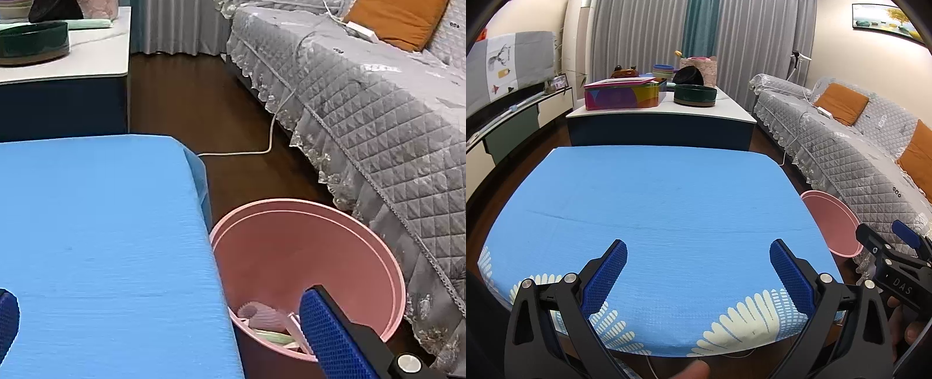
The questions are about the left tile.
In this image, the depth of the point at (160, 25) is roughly 2076 mm.
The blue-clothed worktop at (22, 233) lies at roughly 307 mm from the camera.
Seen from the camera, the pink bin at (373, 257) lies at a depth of 438 mm.
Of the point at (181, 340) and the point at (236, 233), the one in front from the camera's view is the point at (181, 340).
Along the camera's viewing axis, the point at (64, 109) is 458 mm out.
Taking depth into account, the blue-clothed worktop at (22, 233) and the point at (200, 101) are 1305 mm apart.
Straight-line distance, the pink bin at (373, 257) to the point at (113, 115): 421 mm.
